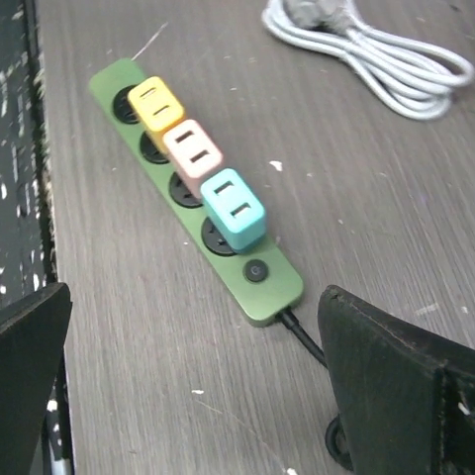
The way the socket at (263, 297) must go, vertically in the frame, to land at the yellow plug is up.
Looking at the gripper, you'd find the socket off to the right in this shot.
The sideways direction that takes the gripper away from the yellow plug is right.
